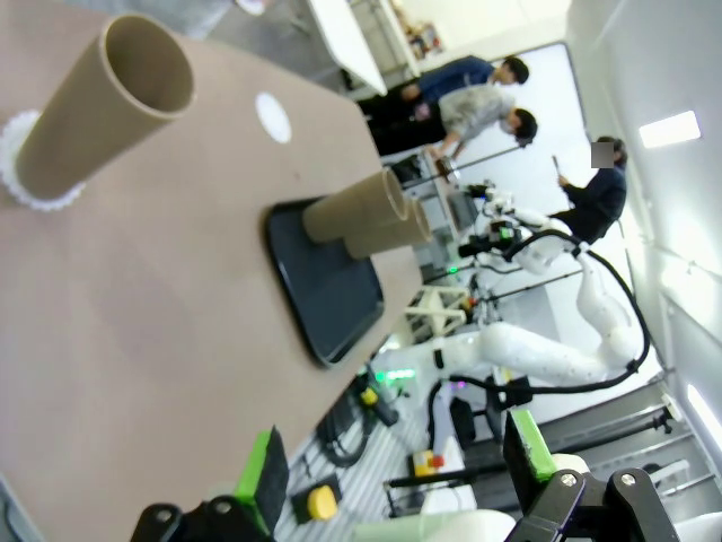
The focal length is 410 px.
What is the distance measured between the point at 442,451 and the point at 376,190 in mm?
965

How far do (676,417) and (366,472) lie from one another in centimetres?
69.8

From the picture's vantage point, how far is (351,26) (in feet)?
5.062

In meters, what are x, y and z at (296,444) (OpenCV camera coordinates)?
(-0.082, 0.212, 0.492)

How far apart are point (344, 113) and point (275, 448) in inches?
42.12

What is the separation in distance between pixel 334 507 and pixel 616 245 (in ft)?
12.675

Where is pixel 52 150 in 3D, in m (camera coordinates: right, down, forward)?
(-0.218, -0.089, 0.224)

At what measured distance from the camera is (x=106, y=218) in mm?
332

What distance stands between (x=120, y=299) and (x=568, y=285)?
2865mm

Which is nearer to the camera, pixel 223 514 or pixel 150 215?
pixel 223 514

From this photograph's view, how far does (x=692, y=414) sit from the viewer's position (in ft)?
9.129

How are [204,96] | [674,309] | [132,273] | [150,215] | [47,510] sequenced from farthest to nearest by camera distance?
[674,309]
[204,96]
[150,215]
[132,273]
[47,510]

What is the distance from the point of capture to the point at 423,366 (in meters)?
1.109

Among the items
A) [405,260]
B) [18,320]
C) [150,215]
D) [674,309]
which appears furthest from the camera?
[674,309]

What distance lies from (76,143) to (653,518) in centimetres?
33.2

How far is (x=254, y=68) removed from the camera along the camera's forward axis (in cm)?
67.4

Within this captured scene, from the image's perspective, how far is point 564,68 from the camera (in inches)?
107.11

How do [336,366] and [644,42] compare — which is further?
[644,42]

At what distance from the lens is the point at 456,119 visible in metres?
2.387

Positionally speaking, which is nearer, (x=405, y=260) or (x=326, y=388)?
(x=326, y=388)

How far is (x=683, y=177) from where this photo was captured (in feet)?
7.377

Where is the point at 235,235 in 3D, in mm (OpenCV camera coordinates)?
(-161, -54, 511)

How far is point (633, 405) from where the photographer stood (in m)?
3.335
